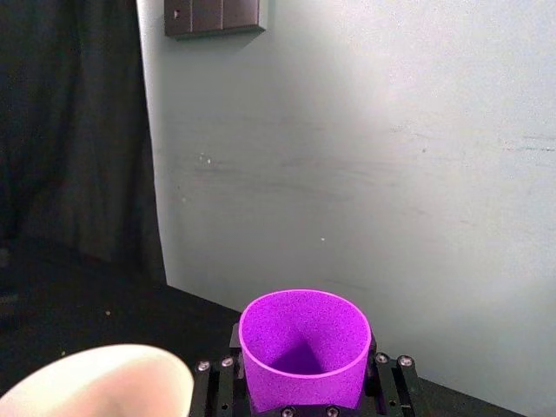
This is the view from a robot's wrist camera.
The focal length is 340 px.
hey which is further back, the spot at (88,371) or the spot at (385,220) I think the spot at (385,220).
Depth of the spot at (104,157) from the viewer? 87.2 centimetres, roughly.
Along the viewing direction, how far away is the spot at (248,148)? I'd estimate 80.9 centimetres.
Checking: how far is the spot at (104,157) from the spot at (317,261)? Just about 59.7 centimetres.
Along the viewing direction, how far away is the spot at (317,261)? The depth is 77.5 centimetres.
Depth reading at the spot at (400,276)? About 69.0 centimetres.
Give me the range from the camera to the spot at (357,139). Roughly 68.2 centimetres from the viewpoint.
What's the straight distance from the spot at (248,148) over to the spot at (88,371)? It comes to 60.0 centimetres.
